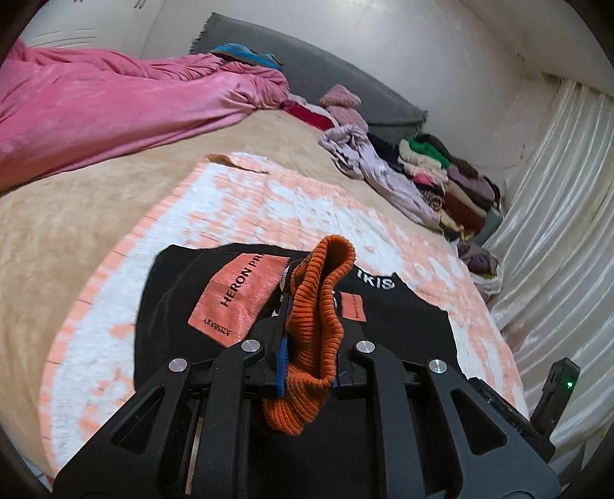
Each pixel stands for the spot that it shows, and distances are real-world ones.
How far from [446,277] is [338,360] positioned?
68.4cm

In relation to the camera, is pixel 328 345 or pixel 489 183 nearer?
pixel 328 345

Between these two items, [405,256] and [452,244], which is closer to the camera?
[405,256]

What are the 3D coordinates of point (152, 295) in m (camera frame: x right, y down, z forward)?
(-0.150, 0.050, 0.192)

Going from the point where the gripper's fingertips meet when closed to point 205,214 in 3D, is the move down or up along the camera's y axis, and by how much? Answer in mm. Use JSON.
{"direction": "up", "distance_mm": 80}

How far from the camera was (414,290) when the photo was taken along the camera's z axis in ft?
1.500

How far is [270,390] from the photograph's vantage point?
0.062 meters

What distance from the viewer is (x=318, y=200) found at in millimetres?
560

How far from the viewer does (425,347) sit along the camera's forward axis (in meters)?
0.326

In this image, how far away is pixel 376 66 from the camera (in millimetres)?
1621

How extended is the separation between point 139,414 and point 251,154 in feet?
2.121

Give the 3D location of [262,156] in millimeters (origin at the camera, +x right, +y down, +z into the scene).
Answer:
(-125, -250, 627)

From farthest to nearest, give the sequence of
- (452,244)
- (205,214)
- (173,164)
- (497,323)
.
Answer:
(452,244) > (497,323) > (173,164) > (205,214)

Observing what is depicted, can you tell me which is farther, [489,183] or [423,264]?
[489,183]

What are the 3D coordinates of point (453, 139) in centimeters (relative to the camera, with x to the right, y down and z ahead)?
(149.1, -106.8, 188.9)

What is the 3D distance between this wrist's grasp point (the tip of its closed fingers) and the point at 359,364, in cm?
6.2

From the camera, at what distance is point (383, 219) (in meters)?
0.684

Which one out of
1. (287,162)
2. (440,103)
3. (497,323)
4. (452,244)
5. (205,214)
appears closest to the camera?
(205,214)

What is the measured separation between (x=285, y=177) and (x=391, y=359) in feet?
1.802

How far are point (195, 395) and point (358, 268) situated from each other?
35.2 cm

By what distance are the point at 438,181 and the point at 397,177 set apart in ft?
1.688

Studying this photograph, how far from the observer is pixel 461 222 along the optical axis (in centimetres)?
165.6

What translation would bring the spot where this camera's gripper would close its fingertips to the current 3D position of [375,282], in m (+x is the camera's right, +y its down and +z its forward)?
(0.116, 0.029, 0.255)

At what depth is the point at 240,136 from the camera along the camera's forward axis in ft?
2.235

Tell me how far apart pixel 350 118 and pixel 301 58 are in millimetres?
699

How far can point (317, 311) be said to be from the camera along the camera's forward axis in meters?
0.093

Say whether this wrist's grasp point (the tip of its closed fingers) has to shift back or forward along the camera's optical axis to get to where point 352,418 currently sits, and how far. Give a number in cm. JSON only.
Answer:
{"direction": "forward", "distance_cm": 6.0}
